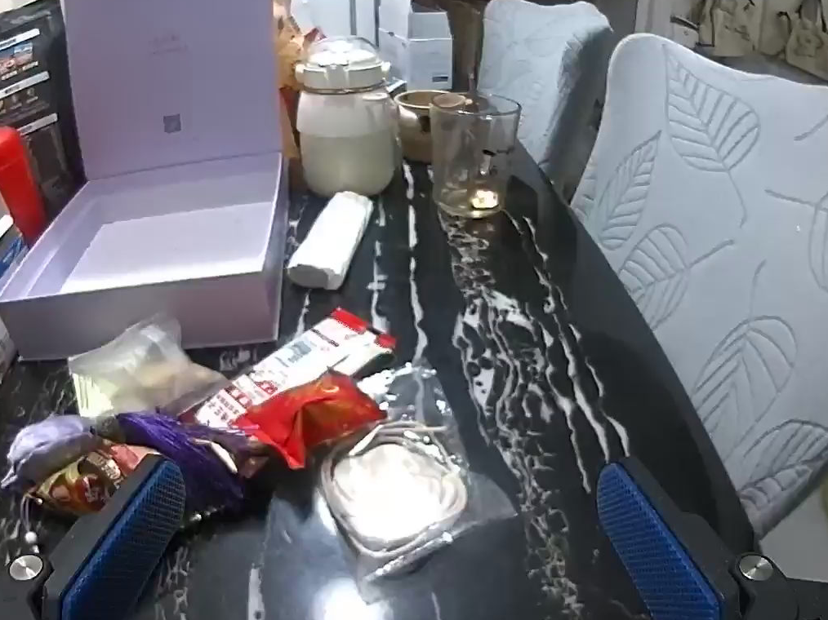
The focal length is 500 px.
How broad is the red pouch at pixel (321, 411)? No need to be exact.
About 0.03 m across.
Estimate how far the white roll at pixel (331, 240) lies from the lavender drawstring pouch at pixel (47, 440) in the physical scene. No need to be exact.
0.27 m or so.
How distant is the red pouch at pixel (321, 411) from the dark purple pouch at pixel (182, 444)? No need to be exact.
roughly 0.07 m
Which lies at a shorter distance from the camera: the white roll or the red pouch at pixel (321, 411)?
The red pouch is nearer the lens.
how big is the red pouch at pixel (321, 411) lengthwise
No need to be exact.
Probably 0.06 m.
